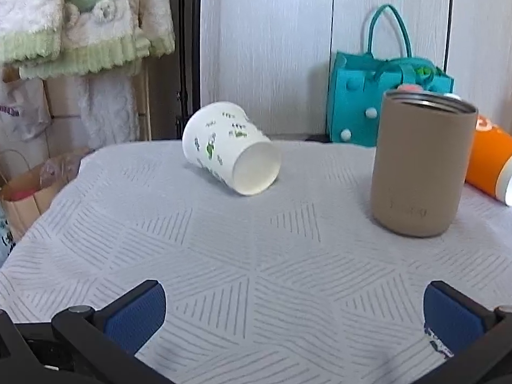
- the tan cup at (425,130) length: 113 millimetres.
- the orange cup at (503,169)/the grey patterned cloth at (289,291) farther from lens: The orange cup.
